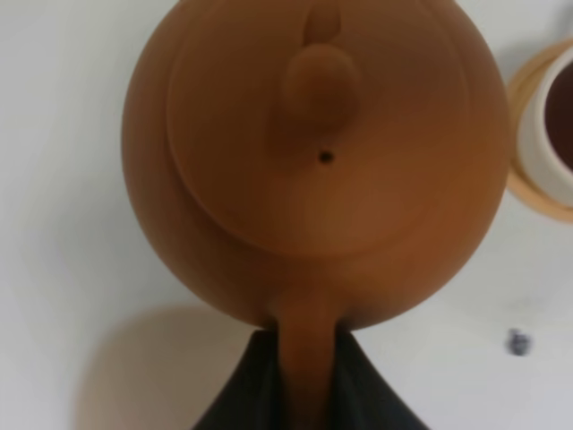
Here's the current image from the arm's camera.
Distance from camera to the point at [68, 215]: does it exceed 200 mm? Return JSON.
Answer: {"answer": true}
Camera distance of the point at [70, 211]? Measure in mm. Return JSON.
Answer: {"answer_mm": 280}
What's nearer the camera in this picture, the point at [500, 15] or the point at [96, 108]? Return JSON.
Answer: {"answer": "point at [500, 15]"}
